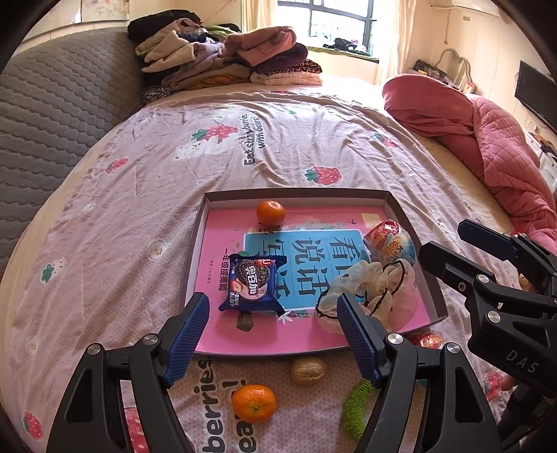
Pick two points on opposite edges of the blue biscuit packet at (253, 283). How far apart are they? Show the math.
Actual size ≈ 6.3 cm
Endpoints: (251, 312), (256, 255)
Size in pixels = √((256 − 251)² + (312 − 255)²) = 57 px
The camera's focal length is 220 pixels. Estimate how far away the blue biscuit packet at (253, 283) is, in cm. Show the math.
Depth = focal length × actual size / size in pixels = 220 × 6.3 / 57 = 24.3 cm
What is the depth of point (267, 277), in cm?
22.3
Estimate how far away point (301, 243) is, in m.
0.282
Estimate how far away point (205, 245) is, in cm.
27.8
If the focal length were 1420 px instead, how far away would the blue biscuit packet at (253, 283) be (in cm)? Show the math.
Depth = focal length × actual size / size in pixels = 1420 × 6.3 / 57 = 156.9 cm
